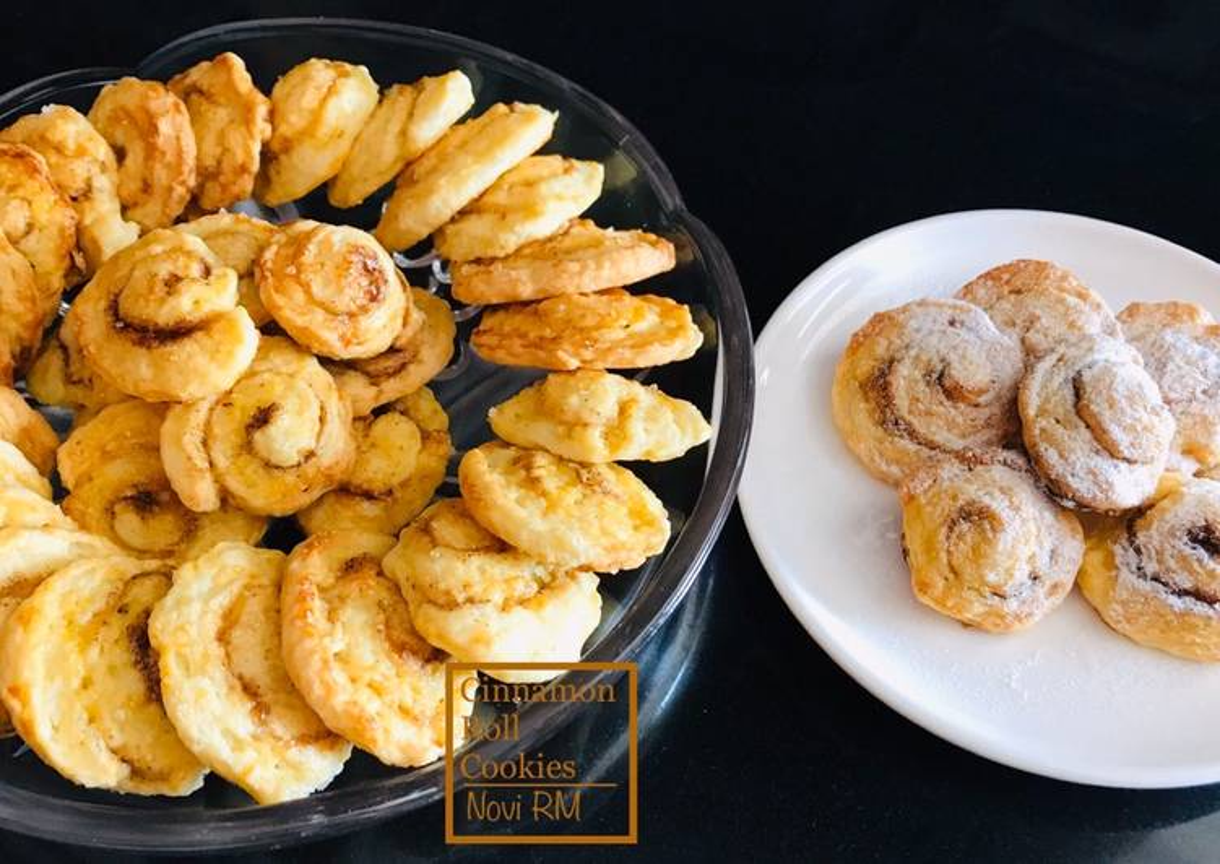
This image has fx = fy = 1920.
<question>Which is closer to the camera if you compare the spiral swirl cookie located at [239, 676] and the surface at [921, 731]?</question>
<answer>The spiral swirl cookie located at [239, 676].</answer>
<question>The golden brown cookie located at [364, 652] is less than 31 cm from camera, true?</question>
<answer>No.</answer>
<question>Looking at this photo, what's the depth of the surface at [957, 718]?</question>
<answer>51 cm.</answer>
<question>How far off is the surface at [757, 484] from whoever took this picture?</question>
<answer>56 cm.</answer>
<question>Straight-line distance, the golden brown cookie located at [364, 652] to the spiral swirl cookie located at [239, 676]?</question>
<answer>3 cm.</answer>
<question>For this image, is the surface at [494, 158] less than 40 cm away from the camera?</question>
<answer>No.</answer>
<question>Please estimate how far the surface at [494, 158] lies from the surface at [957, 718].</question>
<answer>20 cm.</answer>
